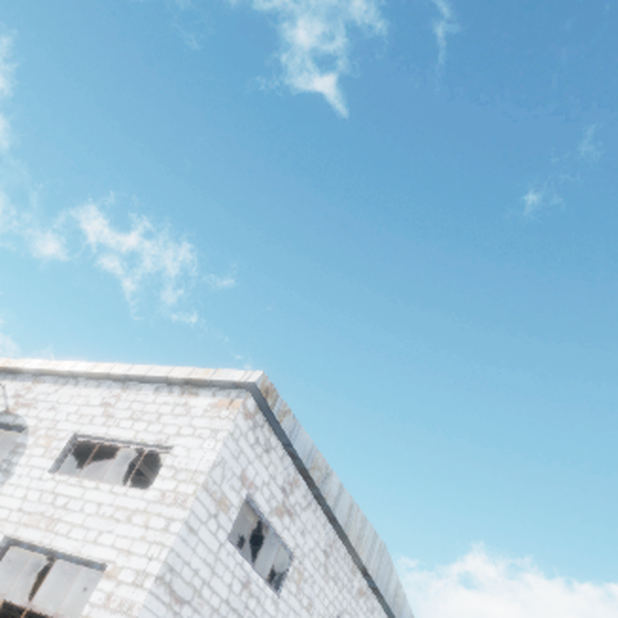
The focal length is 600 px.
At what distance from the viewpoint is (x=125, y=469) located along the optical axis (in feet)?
60.6

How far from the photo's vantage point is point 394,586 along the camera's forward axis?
1947 centimetres

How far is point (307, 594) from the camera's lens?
14664mm

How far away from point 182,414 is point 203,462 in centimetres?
150

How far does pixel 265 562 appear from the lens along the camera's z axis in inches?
834

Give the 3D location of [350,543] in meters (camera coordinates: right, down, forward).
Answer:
(1.11, 6.63, 16.39)

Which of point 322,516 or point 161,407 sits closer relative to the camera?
point 161,407

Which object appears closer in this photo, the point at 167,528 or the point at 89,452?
the point at 167,528

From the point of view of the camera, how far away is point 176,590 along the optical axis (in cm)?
1026

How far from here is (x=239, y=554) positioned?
473 inches

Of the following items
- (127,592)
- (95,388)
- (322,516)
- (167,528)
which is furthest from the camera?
(322,516)

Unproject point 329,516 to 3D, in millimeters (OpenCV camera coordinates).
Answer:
(507, 5602, 15597)

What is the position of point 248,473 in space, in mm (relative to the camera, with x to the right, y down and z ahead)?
(-1299, 3542, 12381)

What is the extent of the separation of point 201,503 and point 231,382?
259 centimetres

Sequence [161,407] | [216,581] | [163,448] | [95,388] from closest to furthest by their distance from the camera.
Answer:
[216,581]
[163,448]
[161,407]
[95,388]

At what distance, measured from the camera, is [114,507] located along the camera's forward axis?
36.9ft

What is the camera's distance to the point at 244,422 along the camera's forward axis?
484 inches

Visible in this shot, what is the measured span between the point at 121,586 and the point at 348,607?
30.1 ft

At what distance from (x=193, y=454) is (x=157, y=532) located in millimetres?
1654

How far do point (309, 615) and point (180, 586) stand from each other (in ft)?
18.6

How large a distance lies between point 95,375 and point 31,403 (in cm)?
196

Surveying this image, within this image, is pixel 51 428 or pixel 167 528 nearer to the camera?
pixel 167 528

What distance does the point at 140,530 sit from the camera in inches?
419
